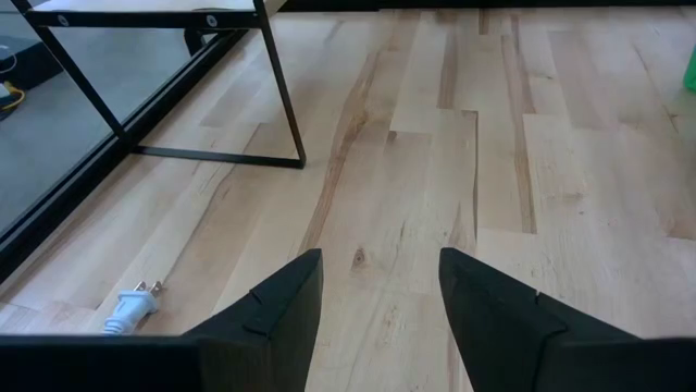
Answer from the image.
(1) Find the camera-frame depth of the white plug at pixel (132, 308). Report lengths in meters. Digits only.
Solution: 0.231
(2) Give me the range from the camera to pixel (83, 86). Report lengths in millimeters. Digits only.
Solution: 317
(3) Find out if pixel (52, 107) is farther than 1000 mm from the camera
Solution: yep
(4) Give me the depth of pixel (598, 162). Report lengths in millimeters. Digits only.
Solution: 305
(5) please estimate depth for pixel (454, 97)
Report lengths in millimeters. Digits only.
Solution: 390
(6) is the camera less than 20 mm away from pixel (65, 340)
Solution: nope
